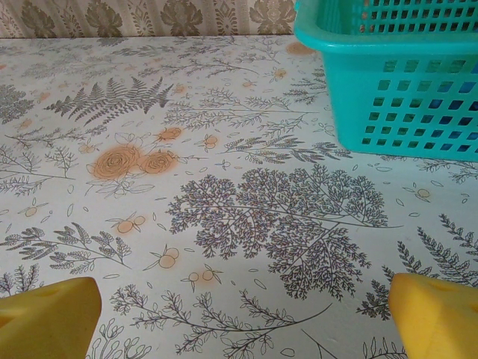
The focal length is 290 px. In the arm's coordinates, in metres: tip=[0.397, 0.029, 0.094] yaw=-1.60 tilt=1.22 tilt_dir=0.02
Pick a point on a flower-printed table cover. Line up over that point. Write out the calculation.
Flower-printed table cover: pixel (176, 171)
Spot straight below the gripper: (261, 354)
Error right in the image ≈ -0.064 m
Error up in the image ≈ 0.138 m
Image right, in the arm's axes = (cos(yaw), sin(yaw)) = (cos(-1.60), sin(-1.60)) = (-0.029, -1.000)
Image up, in the arm's axes = (-sin(yaw), cos(yaw)) = (1.000, -0.029)
Move = error right × image right + error up × image up = -0.064 × (-0.029, -1.000) + 0.138 × (1.000, -0.029) = (0.140, 0.060) m
Target = tip + move = (0.397, 0.029) + (0.140, 0.060) = (0.537, 0.089) m
Length of the move = √(0.140² + 0.060²) = 0.152 m
Lined up already (within 0.02 m)? 0.152 ≥ 0.02, so no
